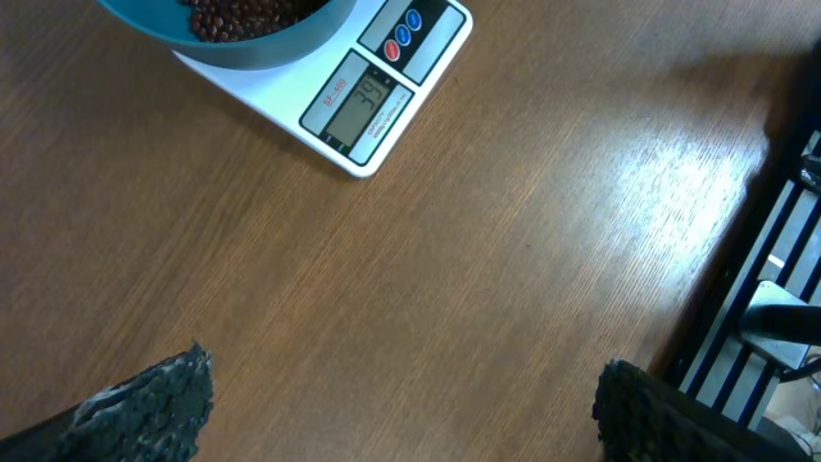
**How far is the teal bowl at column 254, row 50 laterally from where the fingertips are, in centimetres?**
Something like 8.5 cm left.

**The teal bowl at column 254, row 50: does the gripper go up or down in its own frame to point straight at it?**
Go up.

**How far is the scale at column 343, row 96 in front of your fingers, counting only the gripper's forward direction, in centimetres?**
23.6 cm more.

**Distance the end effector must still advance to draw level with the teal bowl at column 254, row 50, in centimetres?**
17.4 cm in the pointing direction.

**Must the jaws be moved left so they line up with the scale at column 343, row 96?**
yes

